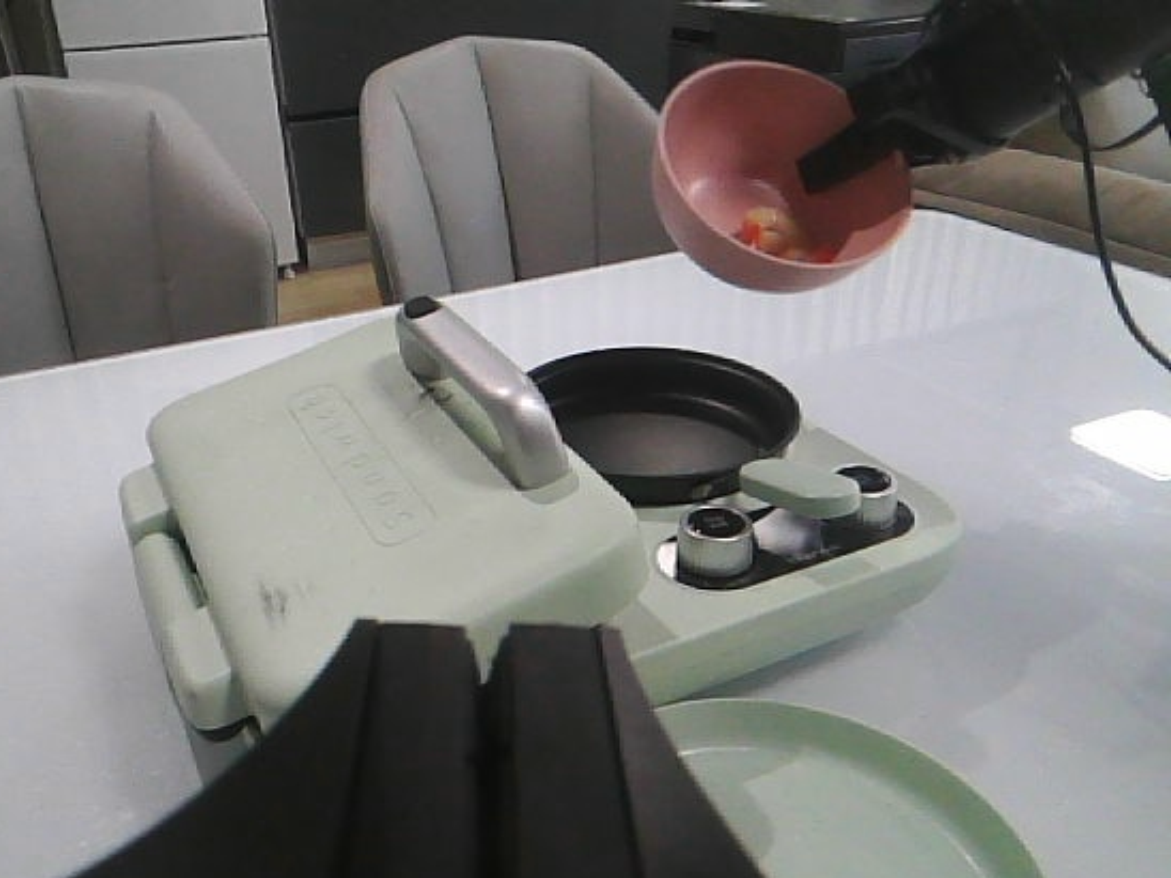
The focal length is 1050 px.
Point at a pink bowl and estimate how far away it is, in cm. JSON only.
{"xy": [736, 127], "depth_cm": 55.5}
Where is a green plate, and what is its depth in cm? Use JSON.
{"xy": [898, 866], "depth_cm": 39.5}
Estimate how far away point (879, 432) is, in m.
0.713
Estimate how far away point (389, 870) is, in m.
0.075
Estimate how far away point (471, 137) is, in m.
1.423
